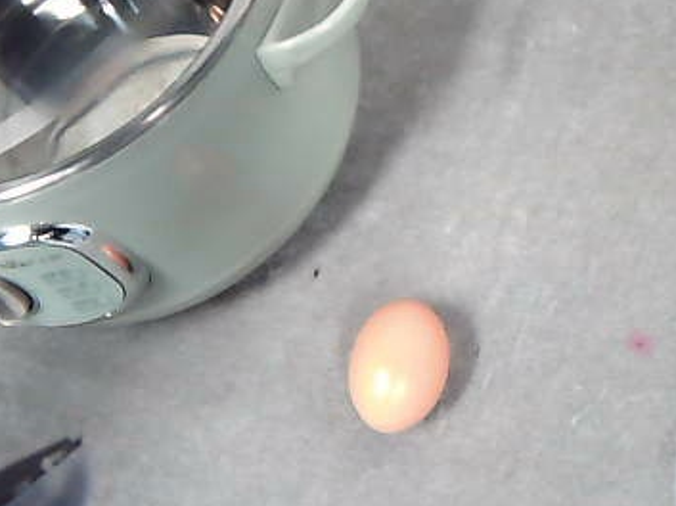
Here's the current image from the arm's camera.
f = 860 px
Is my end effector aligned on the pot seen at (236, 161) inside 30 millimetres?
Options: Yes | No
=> No
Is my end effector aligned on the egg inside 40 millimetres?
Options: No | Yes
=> No
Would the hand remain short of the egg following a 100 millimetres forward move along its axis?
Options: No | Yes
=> Yes
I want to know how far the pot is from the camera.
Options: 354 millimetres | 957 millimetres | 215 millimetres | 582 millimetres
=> 354 millimetres
